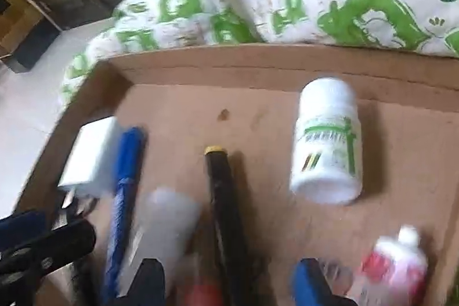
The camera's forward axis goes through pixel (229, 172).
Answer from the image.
so where's the white pill bottle relative to the camera? x, y, z please, in m, axes x right, y down, z forward.
Answer:
(0.045, -0.015, 0.165)
Suppose the camera sits at the origin with axes x right, y down, z forward. Where, in m, is the pink tube?
Answer:
(0.068, 0.040, 0.133)
